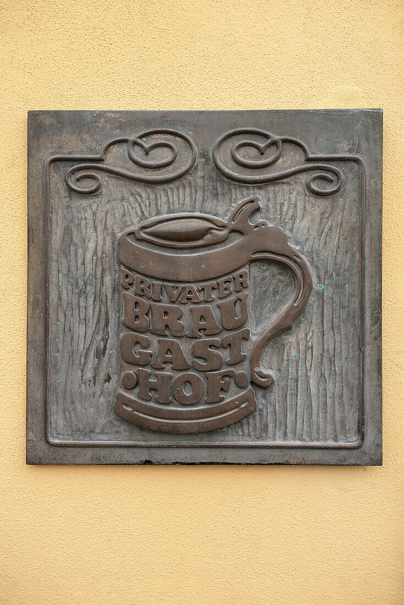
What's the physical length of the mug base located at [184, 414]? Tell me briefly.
The real-world length of the mug base located at [184, 414] comes to approximately 18.4 cm.
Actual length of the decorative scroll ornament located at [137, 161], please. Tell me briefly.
The length of the decorative scroll ornament located at [137, 161] is about 18.1 cm.
